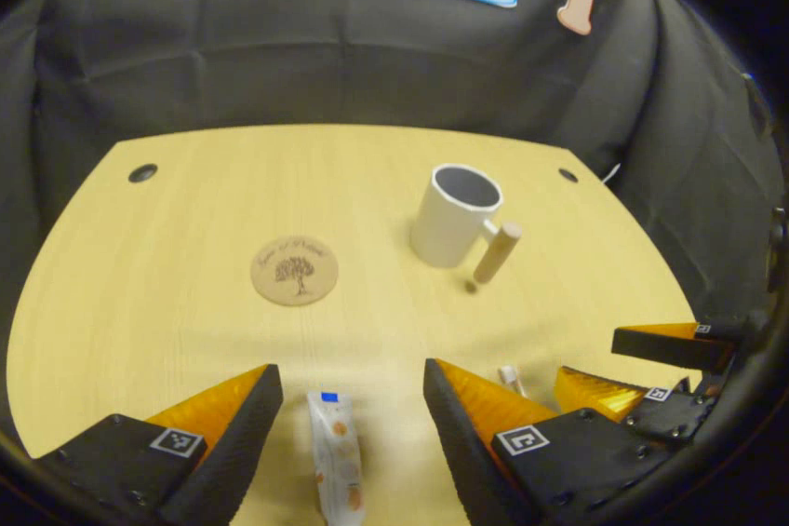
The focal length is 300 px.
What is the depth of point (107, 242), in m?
0.32
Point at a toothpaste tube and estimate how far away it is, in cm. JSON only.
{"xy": [334, 431], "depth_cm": 17.8}
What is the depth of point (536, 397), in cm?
21.3
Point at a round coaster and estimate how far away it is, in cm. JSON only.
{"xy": [292, 270], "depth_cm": 30.8}
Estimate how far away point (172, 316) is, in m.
0.25
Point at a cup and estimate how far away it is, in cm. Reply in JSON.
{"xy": [461, 226], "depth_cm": 27.4}
